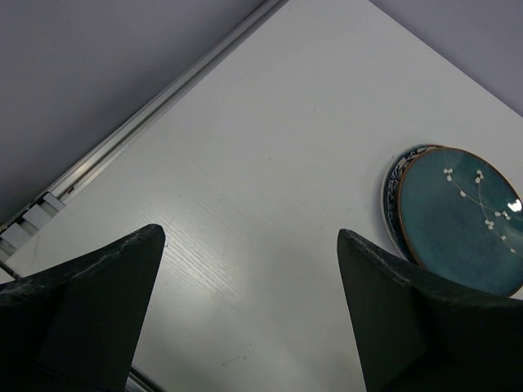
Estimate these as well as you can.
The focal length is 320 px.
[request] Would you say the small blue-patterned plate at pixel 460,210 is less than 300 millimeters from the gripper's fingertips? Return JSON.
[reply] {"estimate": false}
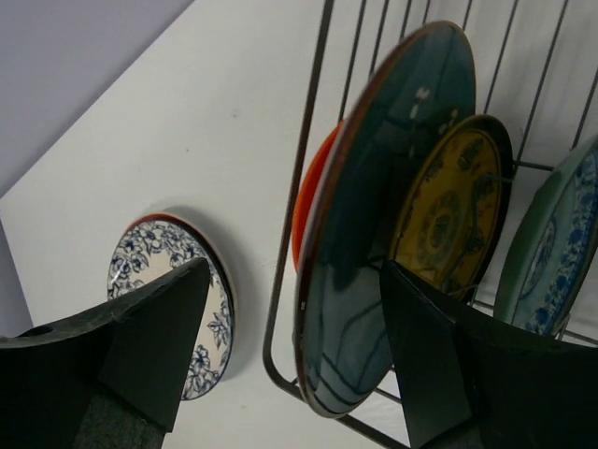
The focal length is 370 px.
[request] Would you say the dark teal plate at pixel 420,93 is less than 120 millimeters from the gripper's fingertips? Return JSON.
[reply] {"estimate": true}
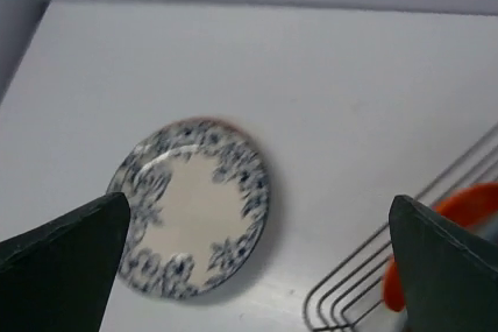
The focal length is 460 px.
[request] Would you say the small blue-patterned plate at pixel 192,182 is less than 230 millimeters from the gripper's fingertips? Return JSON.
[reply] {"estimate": false}
